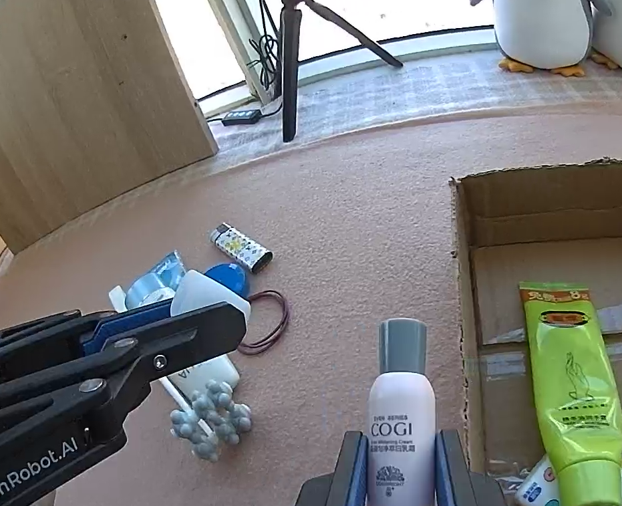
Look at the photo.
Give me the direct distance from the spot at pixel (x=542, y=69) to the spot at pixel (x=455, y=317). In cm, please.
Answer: 38.1 centimetres
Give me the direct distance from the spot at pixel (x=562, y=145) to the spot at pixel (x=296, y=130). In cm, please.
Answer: 29.9 centimetres
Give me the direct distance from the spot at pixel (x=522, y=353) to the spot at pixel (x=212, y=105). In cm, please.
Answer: 58.5 centimetres
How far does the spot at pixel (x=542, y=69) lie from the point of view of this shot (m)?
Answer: 0.423 metres
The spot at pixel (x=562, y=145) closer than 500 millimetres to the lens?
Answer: yes
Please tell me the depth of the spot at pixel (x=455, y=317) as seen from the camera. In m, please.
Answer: 0.247 metres
